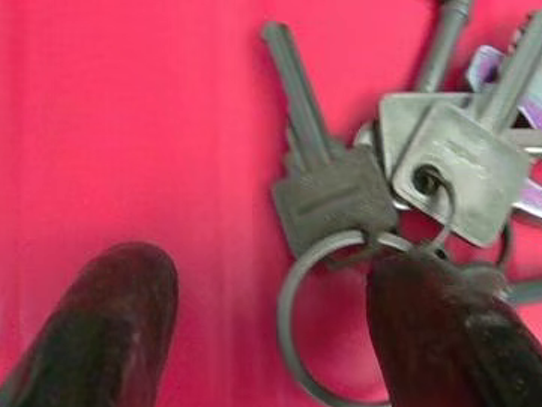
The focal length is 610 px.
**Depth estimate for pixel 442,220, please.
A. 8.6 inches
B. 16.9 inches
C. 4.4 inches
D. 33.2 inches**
C

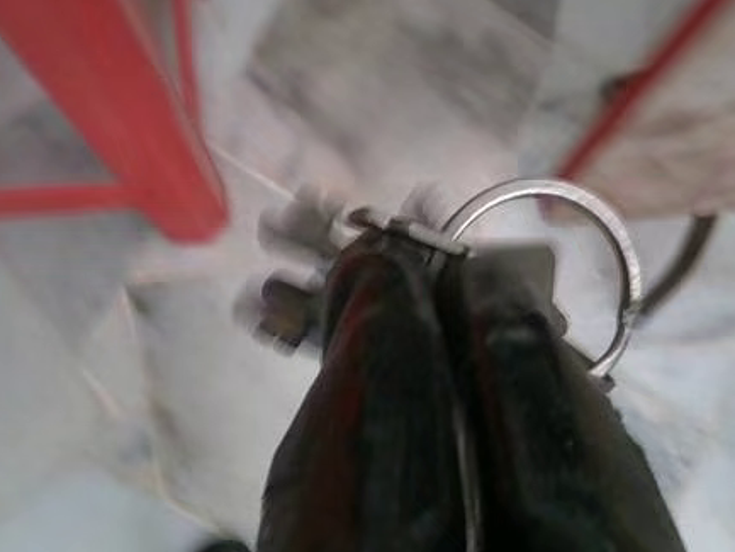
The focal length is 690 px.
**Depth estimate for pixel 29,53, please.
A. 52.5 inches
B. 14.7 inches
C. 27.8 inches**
B

